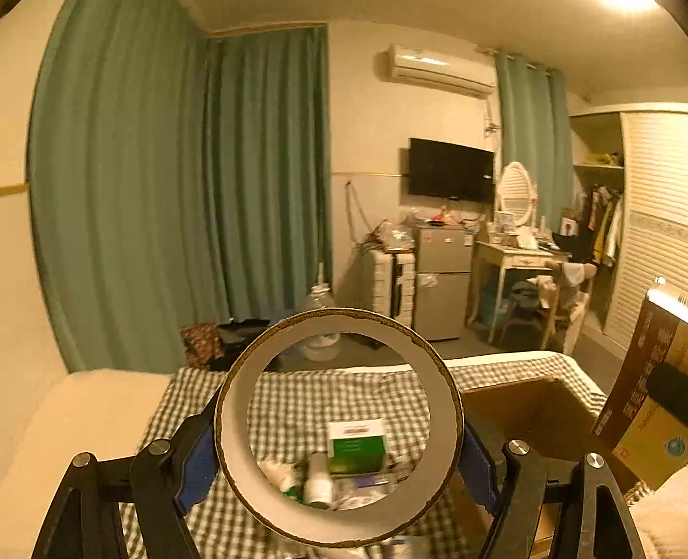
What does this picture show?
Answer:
A gripper holding a roll of tape over a bed with assorted items on it, in a furnished bedroom with green curtains.
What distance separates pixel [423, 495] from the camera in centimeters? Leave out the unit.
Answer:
7.6
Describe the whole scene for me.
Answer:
A gripper holds a large ring that looks like a roll of tape above a bed with a checked cover, where a green and white box, small bottles and an open cardboard box are lying. Behind the bed is a bedroom with long green curtains, a suitcase, a small fridge, a dressing table with a mirror and an open wardrobe. A TV and an air conditioner are mounted on the back wall.
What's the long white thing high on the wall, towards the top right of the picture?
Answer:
It's a wall-mounted air conditioner.
